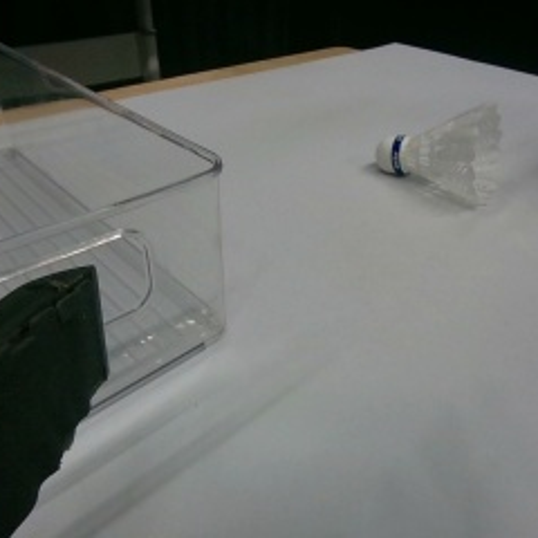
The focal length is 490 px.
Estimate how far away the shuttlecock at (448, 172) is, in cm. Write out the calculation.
Real size ≈ 5.1 cm
Opposite edges: (433, 129), (459, 203)
Apparent size = sqrt((459 - 433)^2 + (203 - 129)^2) = 78 px
Depth = focal length * real size / apparent size = 490 * 5.1 / 78 = 32.0 cm
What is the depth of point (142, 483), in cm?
15.1
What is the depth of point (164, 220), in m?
0.152
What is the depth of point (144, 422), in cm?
16.9
